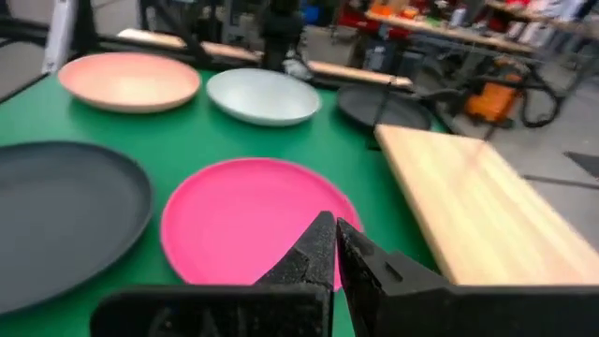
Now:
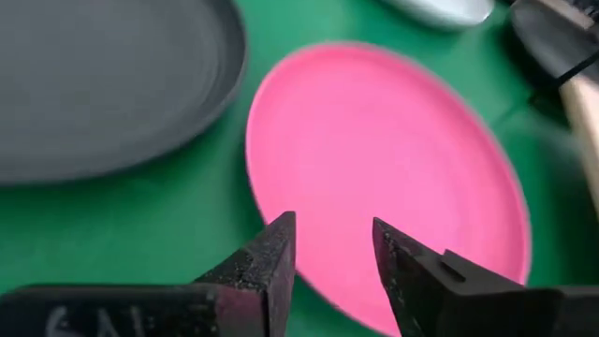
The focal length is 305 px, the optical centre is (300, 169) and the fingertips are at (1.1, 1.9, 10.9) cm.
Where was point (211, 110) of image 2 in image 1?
[137, 229]
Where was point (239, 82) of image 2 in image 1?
[151, 208]
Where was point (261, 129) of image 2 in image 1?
[171, 229]
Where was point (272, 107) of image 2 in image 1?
[176, 213]
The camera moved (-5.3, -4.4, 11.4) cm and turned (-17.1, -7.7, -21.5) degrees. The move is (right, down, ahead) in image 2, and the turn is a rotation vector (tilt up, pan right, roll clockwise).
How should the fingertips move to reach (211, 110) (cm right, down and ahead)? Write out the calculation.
In image 1: (137, 229)
Lens distortion: small
With the camera's turn undone = (137, 229) rotated by (17.1, 7.7, 21.5) degrees = (191, 85)
Shift in y = 85 - 110 = -25 px
Pixels from centre = 85 - 169 = -84 px
Depth = (focal length × move down - pixels from centre × move ahead) / shift = (305 × (-4.4) - (-84) × 11.4) / (-25) = (-1342 - (-957.6)) / (-25) = -384.4 / (-25) = 15.4 cm
Right of the camera = (x - centre x) × depth / focal length = (211 - 300) × 15.4 / 305 = -4.5 cm
Down from the camera = (y - centre y) × depth / focal length = (110 - 169) × 15.4 / 305 = -3.0 cm
From the fingertips = (right, down, depth) - fingertips = (-4.5, -3.0, 15.4) - (1.1, 1.9, 10.9) = (-5.6, -4.9, 4.5) cm
If I closed now, would that point be between the fingertips? no
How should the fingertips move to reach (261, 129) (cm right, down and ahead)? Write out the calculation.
In image 1: (171, 229)
Lens distortion: small
With the camera's turn undone = (171, 229) rotated by (17.1, 7.7, 21.5) degrees = (220, 96)
Shift in x = 220 - 261 = -41 px
Pixels from centre = 220 - 300 = -80 px
Depth = (focal length × move right - pixels from centre × move ahead) / shift = (305 × (-5.3) - (-80) × 11.4) / (-41) = (-1616.5 - (-912)) / (-41) = -704.5 / (-41) = 17.2 cm
Right of the camera = (x - centre x) × depth / focal length = (261 - 300) × 17.2 / 305 = -2.2 cm
Down from the camera = (y - centre y) × depth / focal length = (129 - 169) × 17.2 / 305 = -2.3 cm
From the fingertips = (right, down, depth) - fingertips = (-2.2, -2.3, 17.2) - (1.1, 1.9, 10.9) = (-3.3, -4.2, 6.3) cm
If I closed now, would that point be between the fingertips? no
